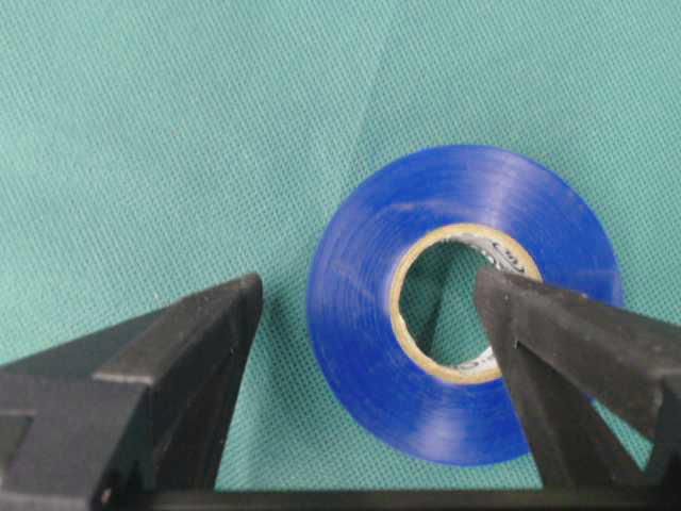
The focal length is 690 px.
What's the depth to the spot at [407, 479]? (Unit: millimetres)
177 mm or so.

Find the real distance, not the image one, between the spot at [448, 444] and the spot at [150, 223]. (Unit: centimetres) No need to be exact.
It's about 9 cm.

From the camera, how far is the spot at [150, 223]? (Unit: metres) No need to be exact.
0.18 m.

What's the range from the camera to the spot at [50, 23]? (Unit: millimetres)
It's roughly 176 mm from the lens.

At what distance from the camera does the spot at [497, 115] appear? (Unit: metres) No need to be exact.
Around 0.18 m.

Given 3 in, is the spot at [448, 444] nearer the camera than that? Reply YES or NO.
NO

